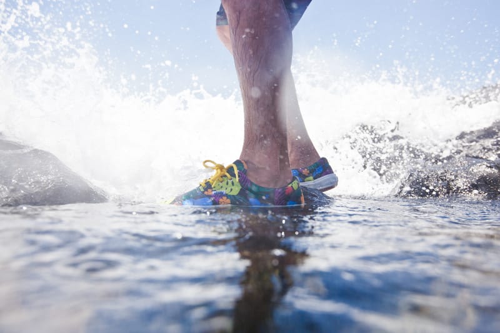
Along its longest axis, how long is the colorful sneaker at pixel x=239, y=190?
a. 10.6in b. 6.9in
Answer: a. 10.6in
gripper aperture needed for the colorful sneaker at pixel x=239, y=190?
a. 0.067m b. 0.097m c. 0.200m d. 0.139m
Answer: b. 0.097m
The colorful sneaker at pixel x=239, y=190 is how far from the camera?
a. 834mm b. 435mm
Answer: a. 834mm
